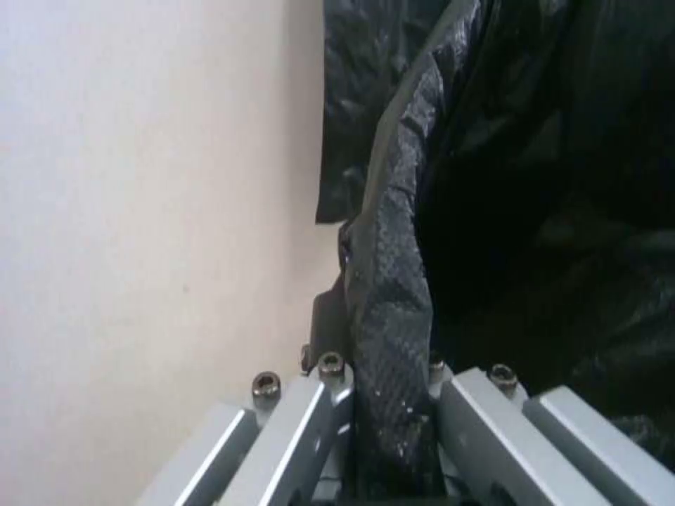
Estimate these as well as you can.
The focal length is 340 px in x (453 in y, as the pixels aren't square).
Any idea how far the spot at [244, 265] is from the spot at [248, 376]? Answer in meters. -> 0.119 meters
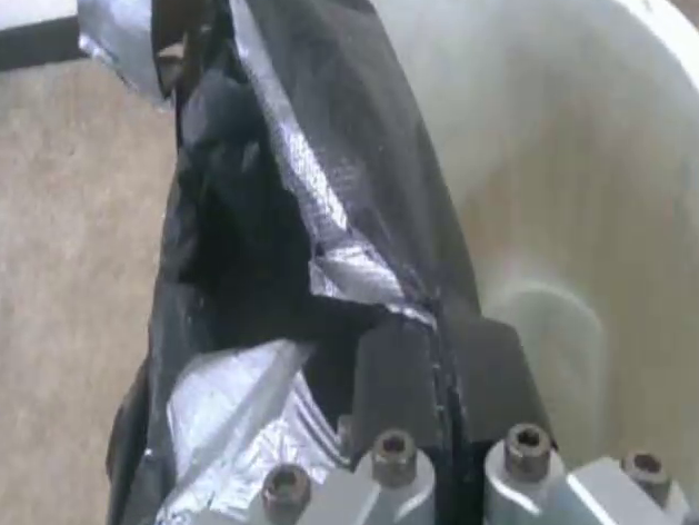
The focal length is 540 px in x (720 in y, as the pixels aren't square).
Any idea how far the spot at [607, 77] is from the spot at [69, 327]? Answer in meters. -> 0.603 meters
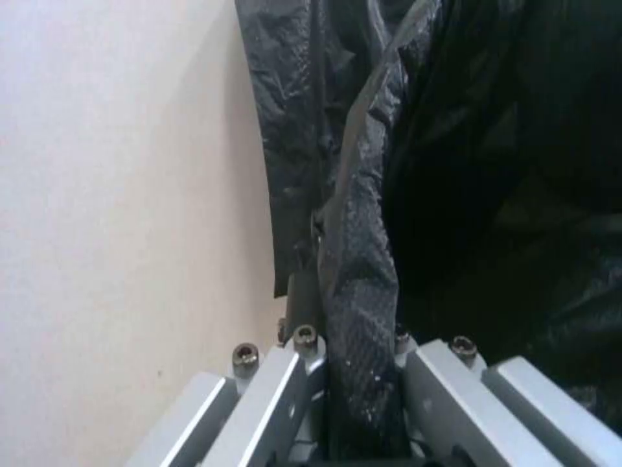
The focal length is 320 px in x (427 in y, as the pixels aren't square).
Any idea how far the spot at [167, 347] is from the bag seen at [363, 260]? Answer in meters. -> 0.314 meters
